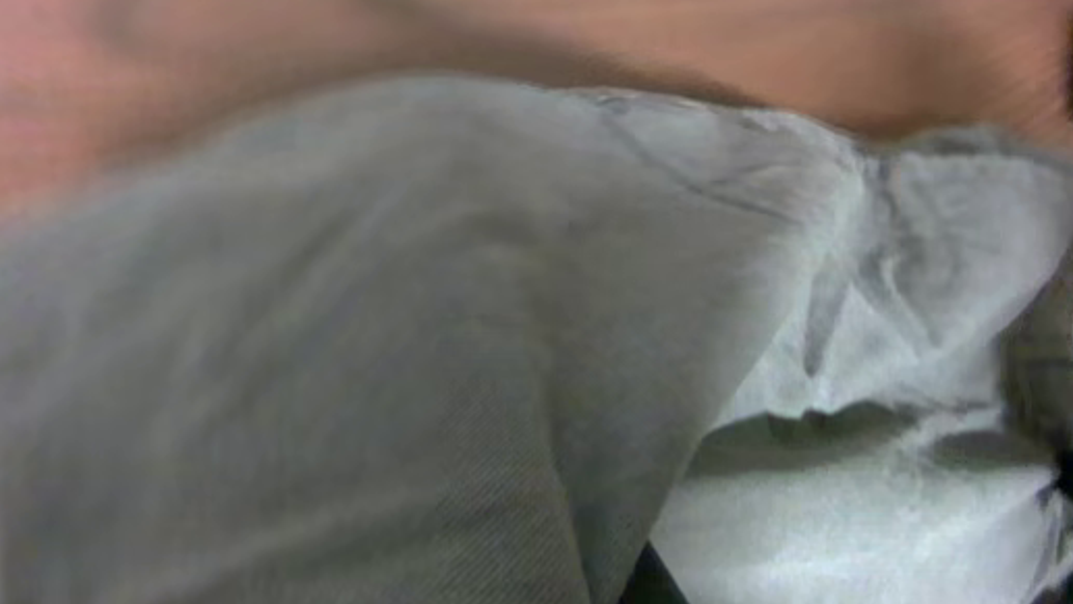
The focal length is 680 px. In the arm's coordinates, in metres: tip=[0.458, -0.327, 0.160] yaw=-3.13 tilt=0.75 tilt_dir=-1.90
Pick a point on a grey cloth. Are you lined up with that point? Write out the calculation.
Grey cloth: pixel (395, 250)
Spot straight below the gripper: (440, 483)
Error right in the image ~ -0.022 m
Error up in the image ~ 0.079 m
Image right, in the arm's axes = (cos(yaw), sin(yaw)) = (cos(-3.13), sin(-3.13)) = (-1.000, -0.012)
Image up, in the arm's axes = (-sin(yaw), cos(yaw)) = (0.012, -1.000)
Move = error right * image right + error up * image up = -0.022 * (-1.000, -0.012) + 0.079 * (0.012, -1.000) = (0.023, -0.079) m
Target = tip + move = (0.458, -0.327) + (0.023, -0.079) = (0.481, -0.406) m
Length of the move = sqrt(0.023**2 + (-0.079)**2) = 0.082 m
Lined up (within 0.02 m)? 0.082 >= 0.02, so no
